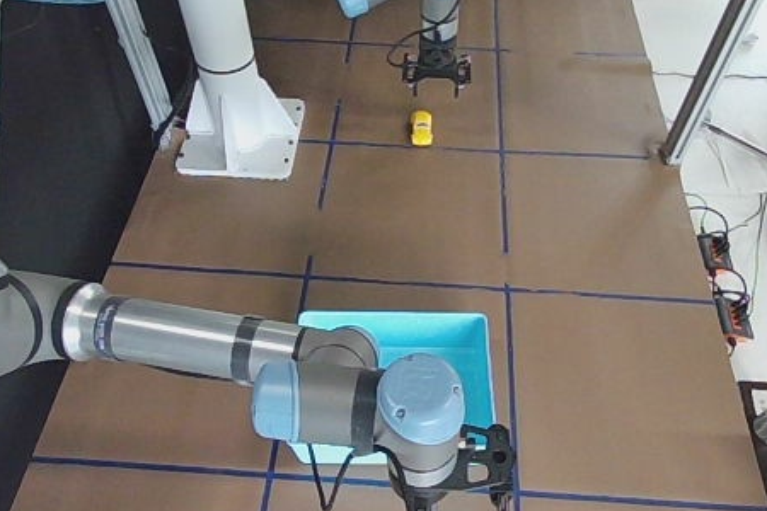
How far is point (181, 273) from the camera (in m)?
1.26
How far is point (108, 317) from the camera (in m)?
0.72
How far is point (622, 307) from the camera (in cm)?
121.8
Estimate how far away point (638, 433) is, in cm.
106.6
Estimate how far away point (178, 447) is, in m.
1.05
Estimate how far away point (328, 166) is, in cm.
144.1
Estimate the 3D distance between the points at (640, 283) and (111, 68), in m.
1.22
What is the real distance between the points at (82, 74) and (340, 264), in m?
0.65
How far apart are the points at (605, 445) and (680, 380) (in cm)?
19.7
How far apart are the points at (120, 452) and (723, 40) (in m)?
1.33
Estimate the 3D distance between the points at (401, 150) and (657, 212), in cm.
58.0
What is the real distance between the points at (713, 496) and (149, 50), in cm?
134.8
